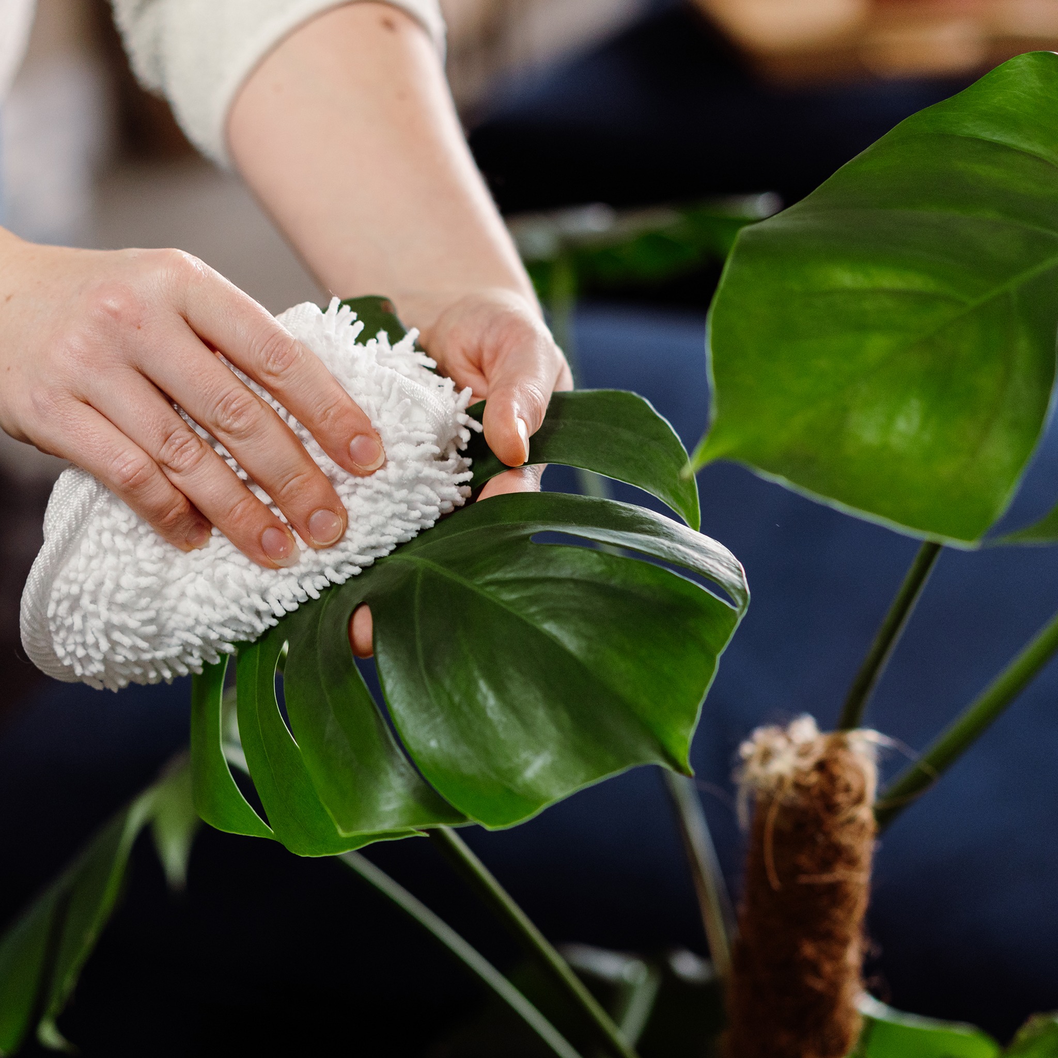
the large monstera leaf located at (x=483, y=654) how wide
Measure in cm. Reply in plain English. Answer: Probably around 17.9 centimeters.
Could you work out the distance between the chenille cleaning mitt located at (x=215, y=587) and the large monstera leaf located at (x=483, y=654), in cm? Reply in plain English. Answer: Looks like 11.6 centimeters.
